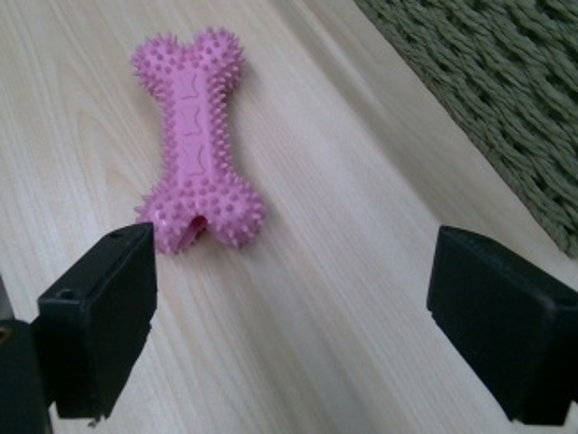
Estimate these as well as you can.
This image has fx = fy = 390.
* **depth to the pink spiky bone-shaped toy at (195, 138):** 7.0 in
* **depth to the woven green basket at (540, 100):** 6.8 in
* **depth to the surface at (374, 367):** 6.9 in
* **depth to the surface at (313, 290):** 7.3 in
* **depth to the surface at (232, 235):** 6.6 in
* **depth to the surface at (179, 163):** 6.8 in
